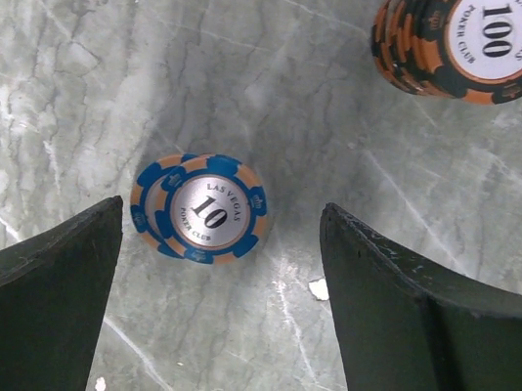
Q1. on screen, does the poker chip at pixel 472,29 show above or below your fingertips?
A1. The poker chip at pixel 472,29 appears above the fingertips in the picture.

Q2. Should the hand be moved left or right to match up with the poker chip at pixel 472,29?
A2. For the poker chip at pixel 472,29, it's right.

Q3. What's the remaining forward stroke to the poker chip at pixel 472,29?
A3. That'd be 1.9 centimetres.

